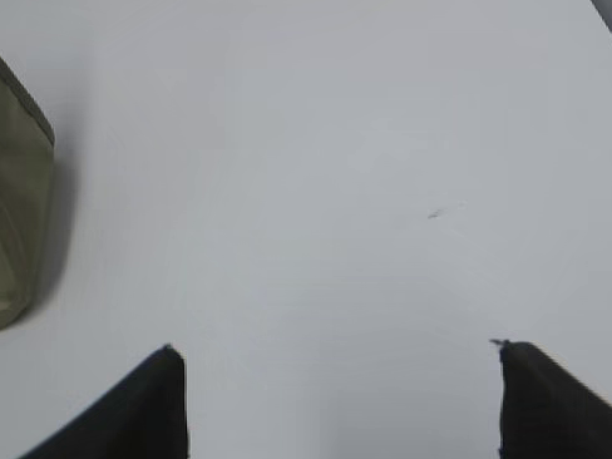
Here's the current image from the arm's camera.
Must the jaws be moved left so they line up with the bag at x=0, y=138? yes
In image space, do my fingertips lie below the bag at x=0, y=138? yes
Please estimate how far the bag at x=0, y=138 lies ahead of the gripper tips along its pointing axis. 297 mm
